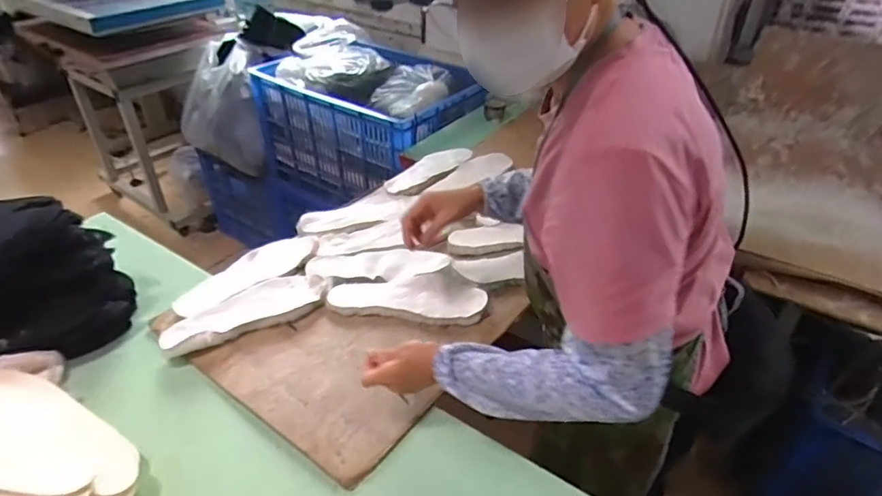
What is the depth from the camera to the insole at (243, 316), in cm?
89.9
